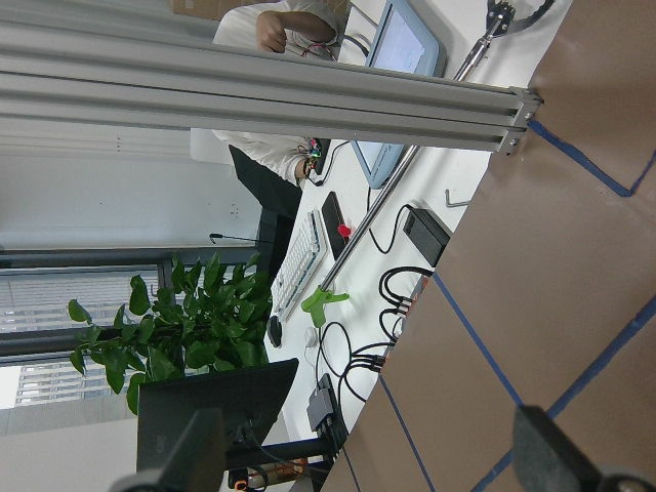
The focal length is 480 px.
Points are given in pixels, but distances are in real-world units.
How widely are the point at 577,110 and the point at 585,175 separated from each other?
0.063 meters

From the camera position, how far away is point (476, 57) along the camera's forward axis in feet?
2.129

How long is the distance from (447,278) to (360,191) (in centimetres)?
43.4

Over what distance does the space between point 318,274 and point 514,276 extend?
0.762m

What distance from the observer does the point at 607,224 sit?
42.5cm

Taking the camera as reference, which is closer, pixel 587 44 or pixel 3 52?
pixel 3 52

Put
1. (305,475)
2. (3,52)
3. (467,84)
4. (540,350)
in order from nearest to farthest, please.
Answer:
(3,52)
(467,84)
(540,350)
(305,475)

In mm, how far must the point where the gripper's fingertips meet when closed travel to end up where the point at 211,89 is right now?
293

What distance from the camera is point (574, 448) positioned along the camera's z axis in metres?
0.118

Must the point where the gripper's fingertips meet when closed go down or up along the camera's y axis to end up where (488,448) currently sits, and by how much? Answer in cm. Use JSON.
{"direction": "down", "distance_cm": 18.5}

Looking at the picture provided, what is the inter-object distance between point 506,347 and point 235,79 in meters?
0.404

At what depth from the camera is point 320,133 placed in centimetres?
42.5

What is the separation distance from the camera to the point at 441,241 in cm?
73.0

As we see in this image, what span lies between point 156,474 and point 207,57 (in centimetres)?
31.3

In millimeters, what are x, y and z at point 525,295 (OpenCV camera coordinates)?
(210, 54, 514)

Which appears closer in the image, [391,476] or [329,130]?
[329,130]

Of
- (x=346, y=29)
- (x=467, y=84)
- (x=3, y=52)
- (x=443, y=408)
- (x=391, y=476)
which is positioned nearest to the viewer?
(x=3, y=52)

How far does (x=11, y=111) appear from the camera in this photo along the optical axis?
0.332 meters

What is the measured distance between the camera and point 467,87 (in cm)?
45.4

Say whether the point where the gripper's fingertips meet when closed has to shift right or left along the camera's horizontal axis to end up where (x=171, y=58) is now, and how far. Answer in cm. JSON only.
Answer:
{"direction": "left", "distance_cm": 12.7}

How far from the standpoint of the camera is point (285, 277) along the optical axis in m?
1.427

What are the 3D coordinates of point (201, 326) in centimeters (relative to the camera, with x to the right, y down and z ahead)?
(-78.6, 49.2, 291.3)

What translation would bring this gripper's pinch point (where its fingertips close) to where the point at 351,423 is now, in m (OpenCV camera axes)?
(0.035, 0.339, 0.904)

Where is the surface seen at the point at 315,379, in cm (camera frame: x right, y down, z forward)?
(-4.0, 35.9, 127.9)

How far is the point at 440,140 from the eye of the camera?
1.560ft

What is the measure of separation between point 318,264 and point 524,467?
110.3 cm

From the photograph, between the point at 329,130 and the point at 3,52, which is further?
the point at 329,130
